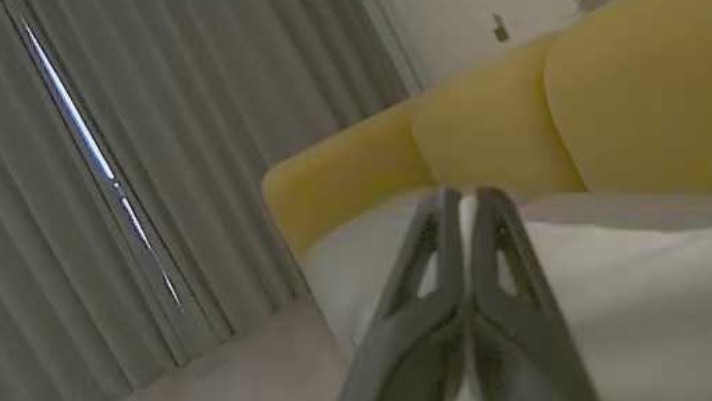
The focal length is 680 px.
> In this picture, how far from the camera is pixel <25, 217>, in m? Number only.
3.32
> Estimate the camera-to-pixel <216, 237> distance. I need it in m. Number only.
3.42
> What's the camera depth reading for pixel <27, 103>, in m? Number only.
3.29
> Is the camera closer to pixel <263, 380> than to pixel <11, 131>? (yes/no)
Yes.
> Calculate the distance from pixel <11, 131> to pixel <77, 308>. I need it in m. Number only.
0.85
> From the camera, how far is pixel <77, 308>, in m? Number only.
3.36
